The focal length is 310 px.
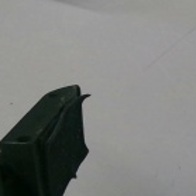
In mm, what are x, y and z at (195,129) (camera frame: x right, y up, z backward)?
(59, -19, -178)

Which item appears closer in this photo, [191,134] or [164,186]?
[164,186]

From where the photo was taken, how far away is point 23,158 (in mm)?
73

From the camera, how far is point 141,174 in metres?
0.164

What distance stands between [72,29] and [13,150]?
25.2 centimetres

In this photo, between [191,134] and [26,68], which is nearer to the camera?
[191,134]

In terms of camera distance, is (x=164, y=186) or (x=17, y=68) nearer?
(x=164, y=186)

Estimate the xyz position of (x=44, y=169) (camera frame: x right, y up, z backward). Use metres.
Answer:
(-0.012, -0.017, -0.075)

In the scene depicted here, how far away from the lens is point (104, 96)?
0.722 ft

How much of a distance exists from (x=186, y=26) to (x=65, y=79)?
0.120 metres

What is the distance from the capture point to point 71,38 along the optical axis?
296mm

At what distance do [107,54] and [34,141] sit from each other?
0.652 ft

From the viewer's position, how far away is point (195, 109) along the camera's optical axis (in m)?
0.191

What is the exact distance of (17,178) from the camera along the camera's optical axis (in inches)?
2.94

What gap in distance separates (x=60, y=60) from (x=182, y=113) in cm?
12.5

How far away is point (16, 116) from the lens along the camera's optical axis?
22.5 centimetres

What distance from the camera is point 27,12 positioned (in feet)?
1.200

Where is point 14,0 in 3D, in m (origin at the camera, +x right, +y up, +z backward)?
(-0.100, 0.120, -0.402)

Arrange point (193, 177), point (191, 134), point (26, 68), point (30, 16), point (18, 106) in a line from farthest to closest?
point (30, 16) > point (26, 68) > point (18, 106) > point (191, 134) > point (193, 177)

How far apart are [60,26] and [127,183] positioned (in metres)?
0.206

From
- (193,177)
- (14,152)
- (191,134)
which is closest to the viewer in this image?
(14,152)

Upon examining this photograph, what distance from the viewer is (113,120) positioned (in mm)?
200
